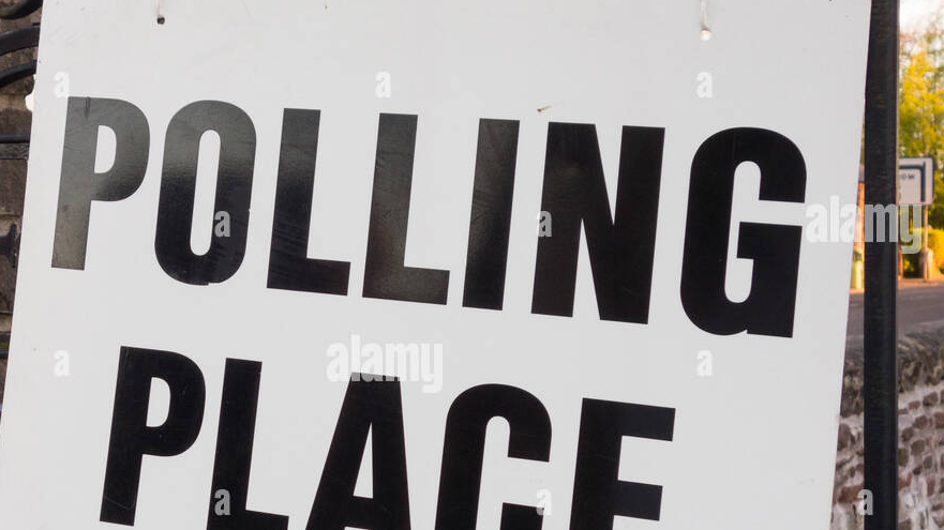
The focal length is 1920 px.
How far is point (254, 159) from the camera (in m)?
1.400
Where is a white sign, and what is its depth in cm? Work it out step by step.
Pixel: (435, 347)
Edge pixels: (17, 299), (839, 389)
Size in the image = sqrt((839 - 17)**2 + (389 - 299)**2) = 827 px
True size ~ 57.8 cm
Distance = focal length * true size / size in the image = 1920 * 57.8 / 827 = 134.2 cm
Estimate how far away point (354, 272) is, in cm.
136.8
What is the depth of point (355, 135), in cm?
137.2
